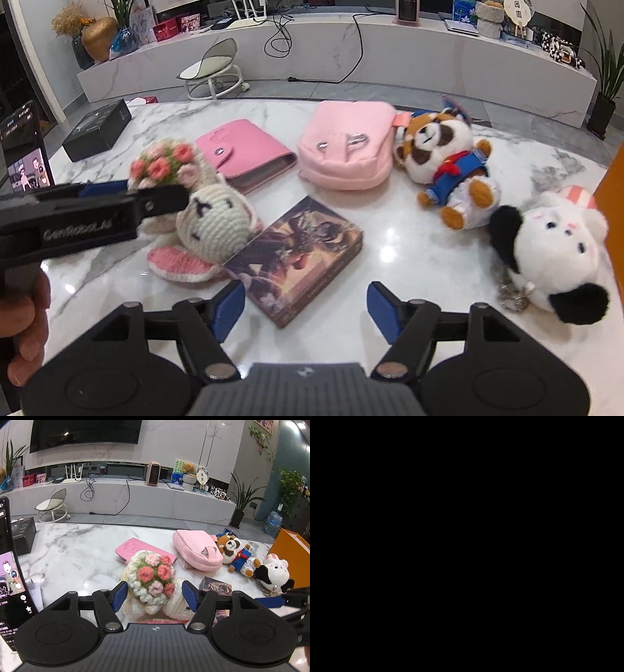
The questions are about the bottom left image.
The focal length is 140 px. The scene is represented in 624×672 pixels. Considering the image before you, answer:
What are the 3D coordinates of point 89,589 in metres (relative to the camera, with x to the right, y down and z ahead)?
(-0.107, 0.063, 0.206)

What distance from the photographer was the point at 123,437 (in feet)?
3.33

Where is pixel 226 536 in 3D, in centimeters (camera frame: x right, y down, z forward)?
(16.8, -3.2, 31.4)

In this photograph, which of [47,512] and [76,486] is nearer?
[47,512]

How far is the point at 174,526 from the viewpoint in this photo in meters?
1.33

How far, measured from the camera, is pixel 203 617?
67mm

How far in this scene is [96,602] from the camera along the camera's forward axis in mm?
81

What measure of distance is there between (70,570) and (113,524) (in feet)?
3.34

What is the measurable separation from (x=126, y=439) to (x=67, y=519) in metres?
0.93

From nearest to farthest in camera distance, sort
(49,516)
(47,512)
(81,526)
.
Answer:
(81,526), (47,512), (49,516)

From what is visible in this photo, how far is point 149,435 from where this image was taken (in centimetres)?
111.4

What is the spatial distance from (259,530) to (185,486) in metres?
1.46

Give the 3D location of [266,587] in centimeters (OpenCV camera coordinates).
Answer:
(25.5, 8.7, 25.6)

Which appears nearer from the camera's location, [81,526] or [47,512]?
[81,526]

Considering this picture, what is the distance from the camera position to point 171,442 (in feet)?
3.90

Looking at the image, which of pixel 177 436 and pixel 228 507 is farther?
pixel 228 507

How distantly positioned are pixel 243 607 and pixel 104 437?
1.51m

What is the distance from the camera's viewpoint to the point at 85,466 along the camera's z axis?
117.9cm

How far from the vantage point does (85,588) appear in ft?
0.68

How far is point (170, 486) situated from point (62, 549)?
1.28m

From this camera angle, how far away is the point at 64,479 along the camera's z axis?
1.13 metres

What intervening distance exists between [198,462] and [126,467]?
792 millimetres

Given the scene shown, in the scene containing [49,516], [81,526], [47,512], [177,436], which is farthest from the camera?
[177,436]
